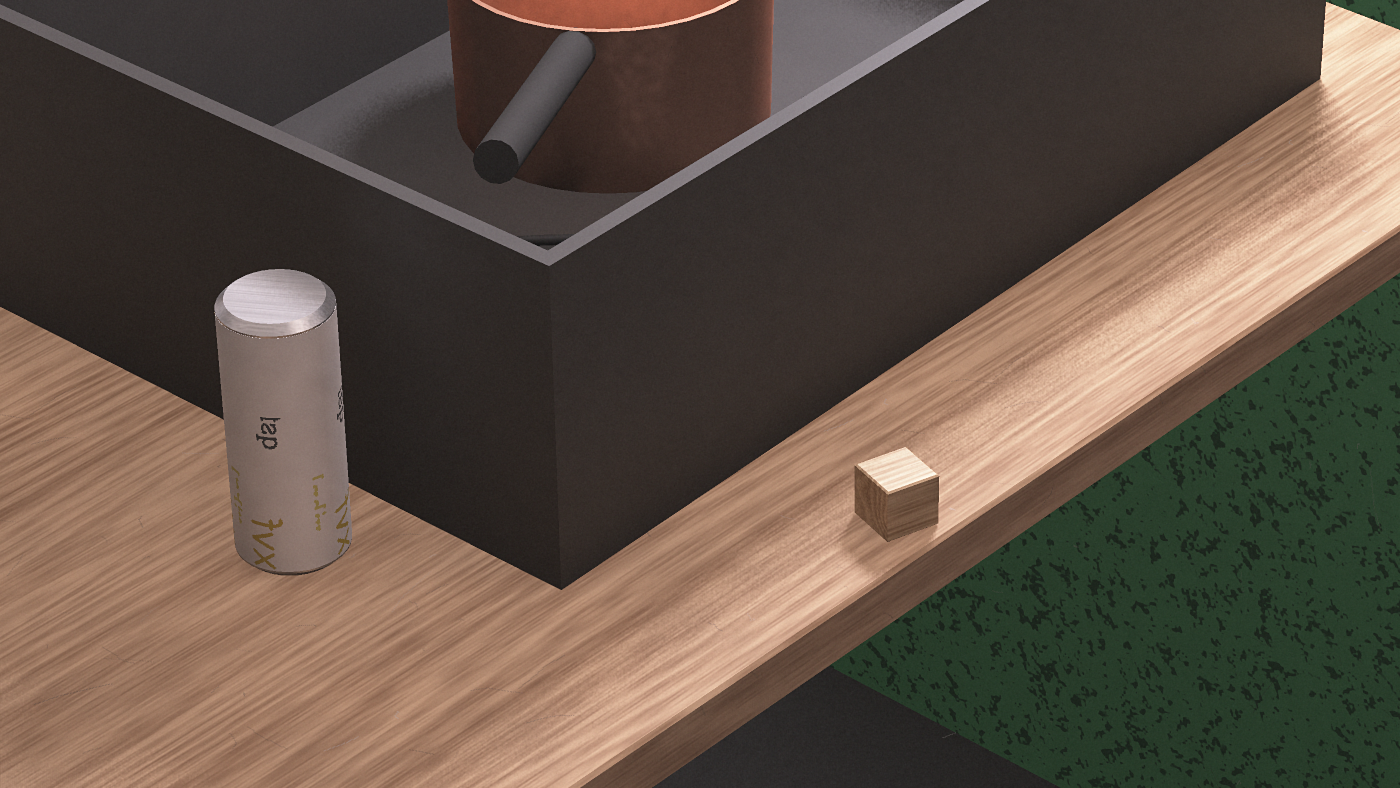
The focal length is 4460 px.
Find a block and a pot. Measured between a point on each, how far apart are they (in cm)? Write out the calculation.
Block: at (896, 494), depth ≈ 200.6 cm
Pot: at (606, 86), depth ≈ 223.7 cm
Difference across the image ≈ 24.1 cm
Depth difference = 223.7 - 200.6 = 23.1 cm
Straight-line distance = √(difference across the image² + depth difference²) = √(24.1² + 23.1²) = 33.4 cm
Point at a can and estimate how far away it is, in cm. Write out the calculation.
Position in the image: (284, 421)
Edges: (272, 269), (294, 574)
Size in pixels = √((294 - 272)² + (574 - 269)²) = 306 px
Real size ≈ 14.0 cm
Distance from the camera = focal length · real size / size in pixels = 4460 · 14.0 / 306 = 204.1 cm
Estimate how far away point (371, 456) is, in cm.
204.3
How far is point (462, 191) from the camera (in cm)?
227.7
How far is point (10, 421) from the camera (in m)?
2.11
